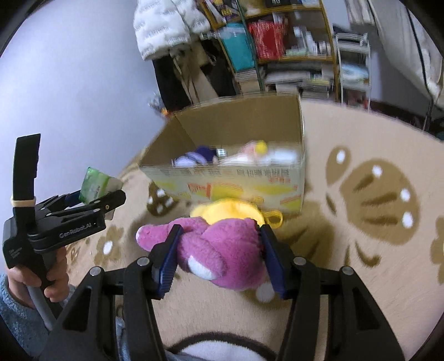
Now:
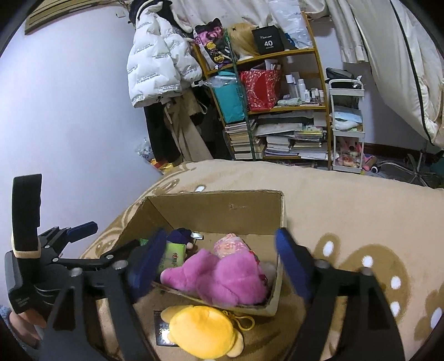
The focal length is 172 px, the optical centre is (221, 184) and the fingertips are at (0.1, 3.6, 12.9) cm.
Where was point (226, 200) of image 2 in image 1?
[249, 105]
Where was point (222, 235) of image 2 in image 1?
[245, 143]
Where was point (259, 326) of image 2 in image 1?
[287, 223]
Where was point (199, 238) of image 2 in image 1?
[223, 155]
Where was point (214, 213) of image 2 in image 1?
[236, 121]
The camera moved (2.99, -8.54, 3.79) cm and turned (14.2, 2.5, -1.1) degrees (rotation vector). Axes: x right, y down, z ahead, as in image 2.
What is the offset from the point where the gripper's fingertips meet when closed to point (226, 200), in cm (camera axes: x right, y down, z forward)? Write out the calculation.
Same point in image 1: (249, 105)
Lens distortion: too large to triangulate
Depth by eye ≈ 24.9 cm
Right of the camera = (x - centre x) × depth / focal length = (226 - 221) × 24.9 / 172 = 0.7 cm
Down from the camera = (y - centre y) × depth / focal length = (200 - 184) × 24.9 / 172 = 2.3 cm
From the fingertips = (right, down, depth) - fingertips = (0.7, 2.3, 24.9) - (0.1, 3.6, 12.9) = (0.6, -1.3, 12.0) cm
Would closing now pinch that exact spot? no
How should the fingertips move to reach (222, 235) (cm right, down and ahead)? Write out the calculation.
Same point in image 1: (245, 143)
Lens distortion: too large to triangulate
Depth by eye ≈ 31.2 cm
Right of the camera ≈ 0.3 cm
Down from the camera ≈ 9.6 cm
From the fingertips = (right, down, depth) - fingertips = (0.3, 9.6, 31.2) - (0.1, 3.6, 12.9) = (0.2, 6.0, 18.3) cm
Would closing now pinch that exact spot? no
